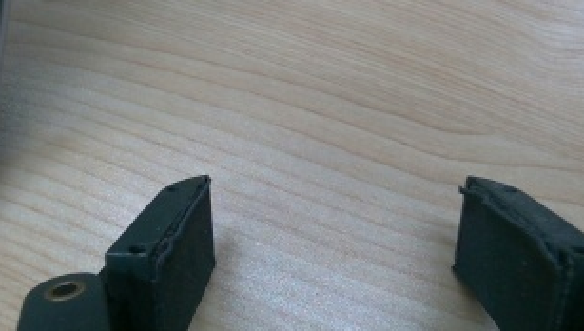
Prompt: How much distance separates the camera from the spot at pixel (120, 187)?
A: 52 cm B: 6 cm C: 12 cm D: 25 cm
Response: C

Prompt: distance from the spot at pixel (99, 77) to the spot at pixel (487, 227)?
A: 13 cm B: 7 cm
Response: A

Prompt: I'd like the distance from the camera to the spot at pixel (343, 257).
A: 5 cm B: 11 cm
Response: B

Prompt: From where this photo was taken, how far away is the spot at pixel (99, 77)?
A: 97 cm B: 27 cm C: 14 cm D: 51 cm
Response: C

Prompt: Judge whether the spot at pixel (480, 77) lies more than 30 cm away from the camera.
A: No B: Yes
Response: A

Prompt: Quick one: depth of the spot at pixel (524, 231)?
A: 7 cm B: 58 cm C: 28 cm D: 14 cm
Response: A

